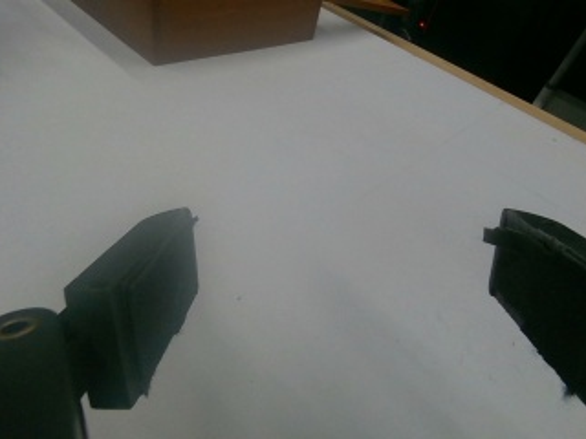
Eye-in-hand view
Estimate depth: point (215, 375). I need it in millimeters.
155
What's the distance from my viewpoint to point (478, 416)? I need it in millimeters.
163
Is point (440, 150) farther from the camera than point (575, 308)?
yes
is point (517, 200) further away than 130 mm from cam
yes
